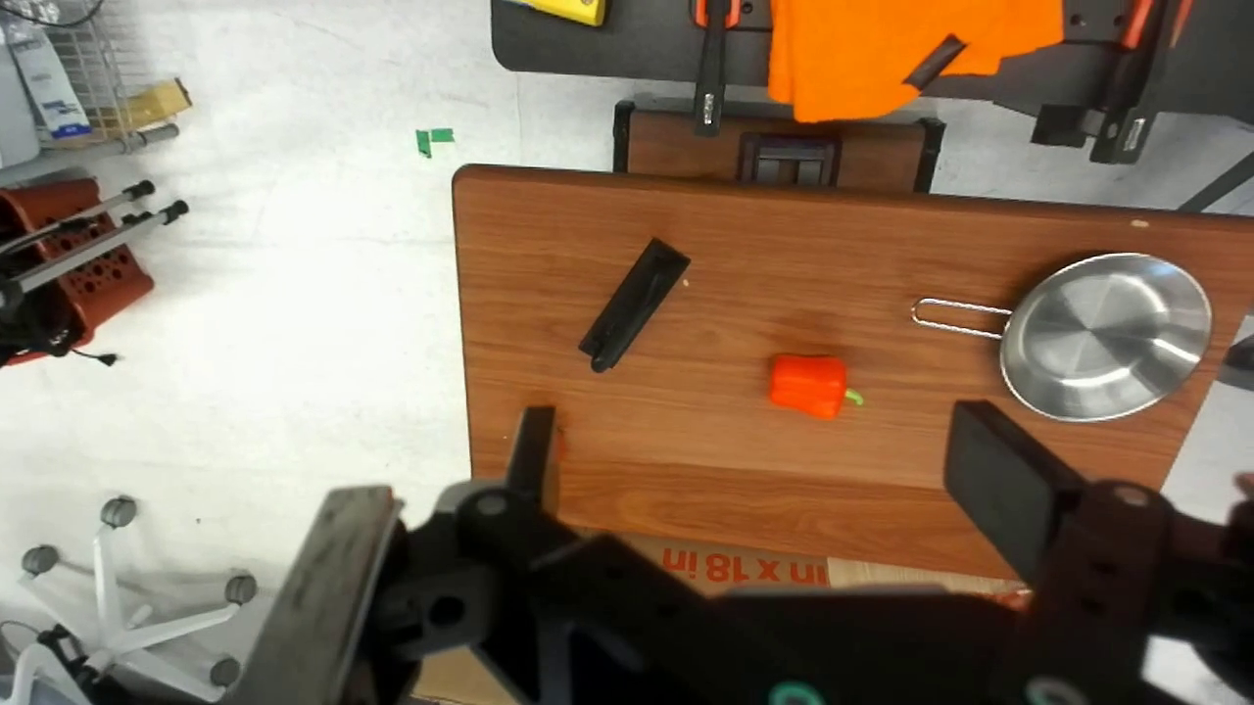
What's the minimum gripper opening that fits around the orange-red pepper?
a) 6 cm
b) 4 cm
a
What's the camera's distance to the orange-red pepper?
a) 26 cm
b) 56 cm
b
Could you estimate how far the metal pan is from the camera?
a) 54 cm
b) 25 cm
a
